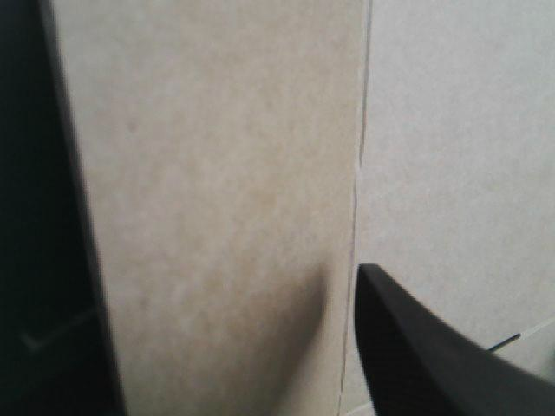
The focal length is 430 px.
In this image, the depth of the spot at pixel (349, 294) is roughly 156 mm.
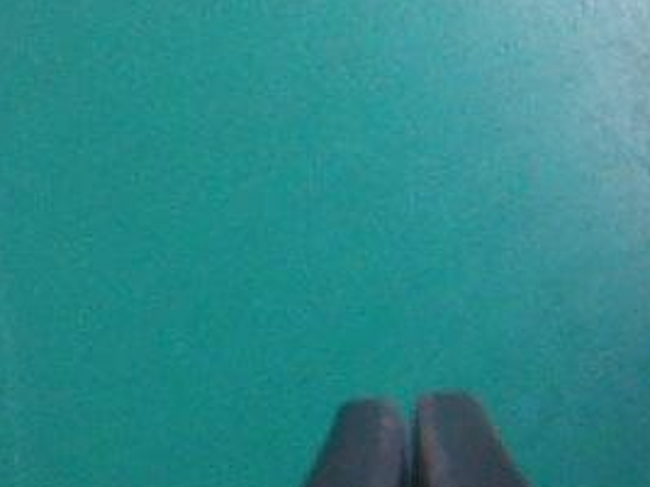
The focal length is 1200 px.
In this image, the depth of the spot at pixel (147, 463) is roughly 328 mm.
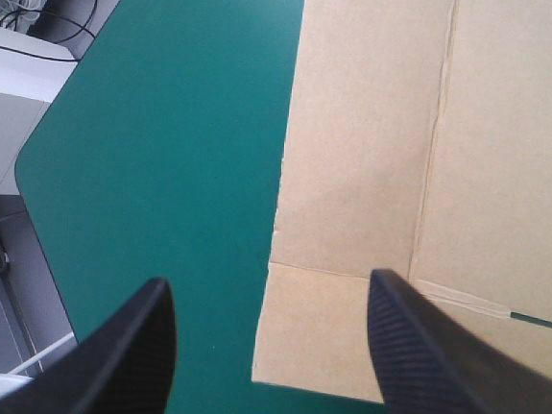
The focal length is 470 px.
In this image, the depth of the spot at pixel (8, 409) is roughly 67 mm.
